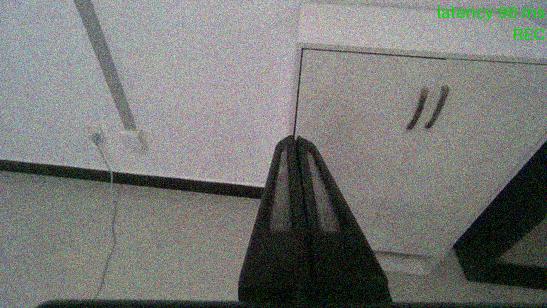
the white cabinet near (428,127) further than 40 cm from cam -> Yep
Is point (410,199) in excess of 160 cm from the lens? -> Nope
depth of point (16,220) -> 102.8 cm
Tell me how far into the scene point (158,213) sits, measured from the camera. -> 106.2 cm
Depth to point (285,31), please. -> 69.8 cm
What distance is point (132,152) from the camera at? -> 104.4 cm
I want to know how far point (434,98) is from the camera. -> 48.9 cm
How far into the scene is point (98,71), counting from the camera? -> 82.7 cm
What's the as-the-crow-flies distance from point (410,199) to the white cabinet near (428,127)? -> 21.2 cm
